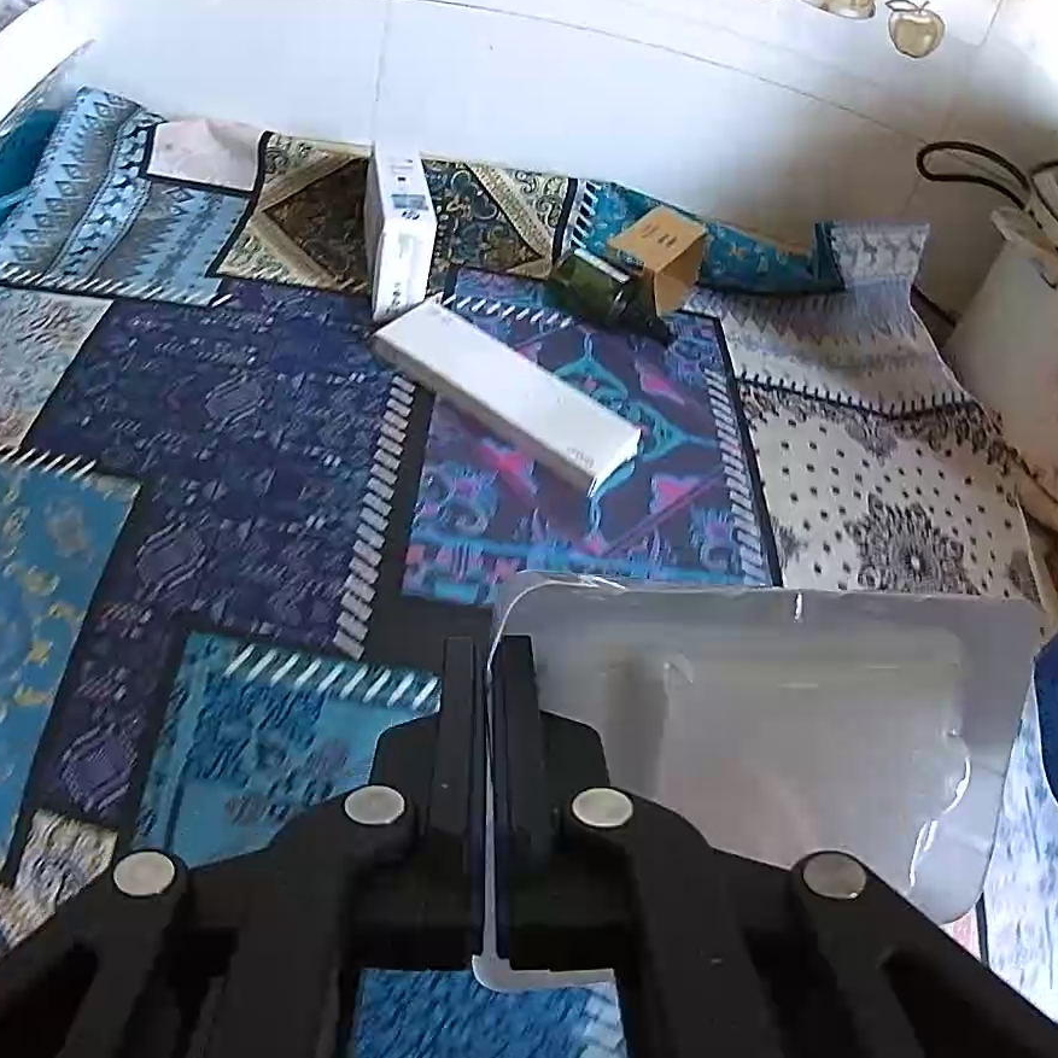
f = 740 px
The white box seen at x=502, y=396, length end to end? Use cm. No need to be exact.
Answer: Maybe 16 centimeters.
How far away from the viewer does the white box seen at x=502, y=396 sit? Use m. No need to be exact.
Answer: 0.40 meters, roughly.
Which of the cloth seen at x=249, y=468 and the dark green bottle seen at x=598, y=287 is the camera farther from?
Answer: The dark green bottle sits farther back.
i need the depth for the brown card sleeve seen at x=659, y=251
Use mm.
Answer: I'd estimate 463 millimeters.
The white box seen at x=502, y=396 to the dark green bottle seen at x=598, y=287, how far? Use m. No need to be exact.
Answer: Roughly 0.12 meters in a straight line.
